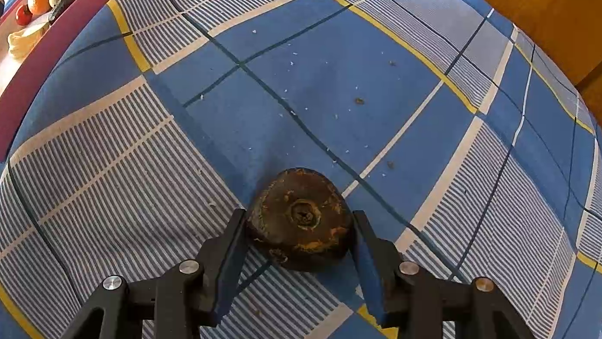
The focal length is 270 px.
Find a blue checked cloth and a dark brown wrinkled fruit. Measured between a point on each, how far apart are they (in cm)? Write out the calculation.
Blue checked cloth: at (286, 37), depth ~ 17.0 cm
Dark brown wrinkled fruit: at (300, 219), depth ~ 10.1 cm
Difference across the image ~ 10.2 cm
Depth difference = 17.0 - 10.1 = 6.9 cm
Total distance = sqrt(difference across the image**2 + depth difference**2) = sqrt(10.2**2 + 6.9**2) = 12.3 cm
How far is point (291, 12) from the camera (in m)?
0.182
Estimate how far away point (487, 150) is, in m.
0.151
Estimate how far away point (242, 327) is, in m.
0.096
